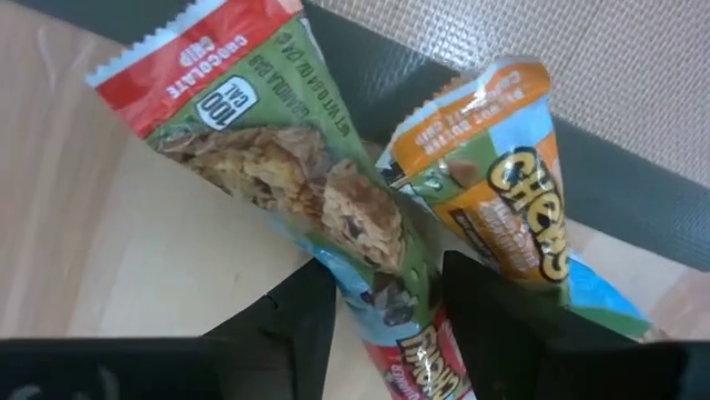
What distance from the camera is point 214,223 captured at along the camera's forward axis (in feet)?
0.341

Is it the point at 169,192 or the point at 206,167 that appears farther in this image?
the point at 169,192

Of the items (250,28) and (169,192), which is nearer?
(250,28)

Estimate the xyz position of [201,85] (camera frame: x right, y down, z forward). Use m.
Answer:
(-0.030, -0.023, 0.070)

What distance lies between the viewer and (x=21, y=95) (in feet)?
0.283

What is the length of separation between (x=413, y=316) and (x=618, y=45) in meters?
0.094

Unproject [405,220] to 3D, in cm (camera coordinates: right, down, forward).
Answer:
(1.2, 0.4, 8.8)

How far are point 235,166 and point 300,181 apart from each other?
0.043 feet

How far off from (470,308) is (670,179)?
91 mm

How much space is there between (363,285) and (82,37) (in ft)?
0.288

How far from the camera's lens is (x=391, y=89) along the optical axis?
0.097 meters

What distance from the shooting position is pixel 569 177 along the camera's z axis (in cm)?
11.3

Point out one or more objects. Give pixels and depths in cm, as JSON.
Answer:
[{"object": "red-and-green granola bar", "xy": [255, 145], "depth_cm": 7.3}, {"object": "brown-gold bar", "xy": [500, 190], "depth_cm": 7.4}]

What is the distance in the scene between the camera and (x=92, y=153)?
0.093 meters

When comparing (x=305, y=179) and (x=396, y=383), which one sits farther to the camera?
(x=396, y=383)

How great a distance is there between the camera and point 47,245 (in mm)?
100

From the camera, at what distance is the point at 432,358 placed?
0.311ft

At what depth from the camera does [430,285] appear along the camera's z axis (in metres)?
0.093
